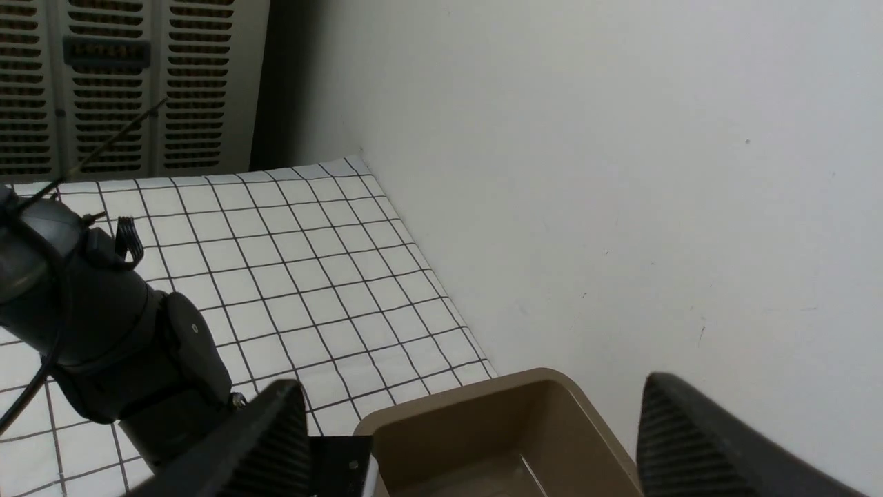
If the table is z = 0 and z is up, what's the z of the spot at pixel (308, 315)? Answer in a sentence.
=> Relative to the table, the height of the spot at pixel (308, 315) is 0 millimeters.
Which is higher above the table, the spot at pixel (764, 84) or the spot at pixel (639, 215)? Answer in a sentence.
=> Of the spot at pixel (764, 84) and the spot at pixel (639, 215), the spot at pixel (764, 84) is higher.
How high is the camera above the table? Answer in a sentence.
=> The lens's height over the table is 515 millimeters.
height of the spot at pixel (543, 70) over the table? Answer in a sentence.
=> Measured up from the table, the spot at pixel (543, 70) is at 302 millimeters.
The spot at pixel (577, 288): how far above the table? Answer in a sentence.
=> The spot at pixel (577, 288) is 169 millimeters above the table.
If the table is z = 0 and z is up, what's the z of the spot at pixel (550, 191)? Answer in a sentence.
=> Relative to the table, the height of the spot at pixel (550, 191) is 218 millimeters.
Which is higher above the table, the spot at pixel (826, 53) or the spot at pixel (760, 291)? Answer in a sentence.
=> The one that's higher is the spot at pixel (826, 53).
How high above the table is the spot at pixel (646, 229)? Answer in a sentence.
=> Relative to the table, the height of the spot at pixel (646, 229) is 265 millimeters.
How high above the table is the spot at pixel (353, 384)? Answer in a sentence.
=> Measured up from the table, the spot at pixel (353, 384) is at 0 millimeters.
